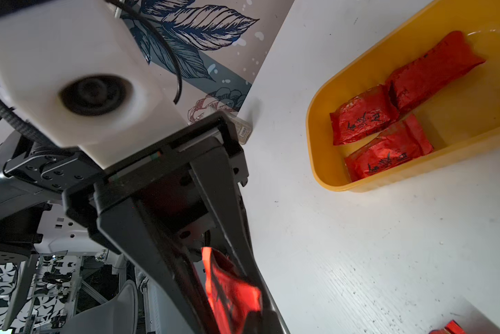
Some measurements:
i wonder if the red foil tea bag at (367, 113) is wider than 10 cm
no
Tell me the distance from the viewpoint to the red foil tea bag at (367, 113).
Maybe 12.8 in.
